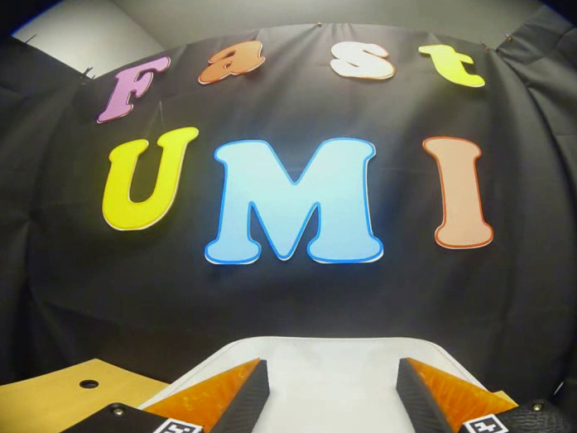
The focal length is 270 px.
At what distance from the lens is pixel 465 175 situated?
0.514 metres

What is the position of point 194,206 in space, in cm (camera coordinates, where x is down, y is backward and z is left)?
(-3.0, -56.9, 21.2)

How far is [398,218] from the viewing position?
51.1 cm

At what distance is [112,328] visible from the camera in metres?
0.530

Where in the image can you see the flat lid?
(326, 387)

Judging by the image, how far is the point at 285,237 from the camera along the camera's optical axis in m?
0.517

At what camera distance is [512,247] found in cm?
46.0

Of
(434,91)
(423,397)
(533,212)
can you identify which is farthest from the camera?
(434,91)

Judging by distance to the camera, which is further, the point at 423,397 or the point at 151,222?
the point at 151,222

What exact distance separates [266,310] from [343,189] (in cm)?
31.8

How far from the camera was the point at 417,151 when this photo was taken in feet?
1.776

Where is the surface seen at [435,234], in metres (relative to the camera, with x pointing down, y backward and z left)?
(0.036, -0.495, -0.307)

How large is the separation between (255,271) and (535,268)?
2.160 ft

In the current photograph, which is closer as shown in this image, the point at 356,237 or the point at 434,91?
the point at 356,237

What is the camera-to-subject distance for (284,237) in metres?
0.517

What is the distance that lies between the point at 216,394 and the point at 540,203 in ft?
2.509

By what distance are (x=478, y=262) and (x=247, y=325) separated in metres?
0.528

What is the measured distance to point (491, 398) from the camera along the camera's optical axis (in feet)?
0.209
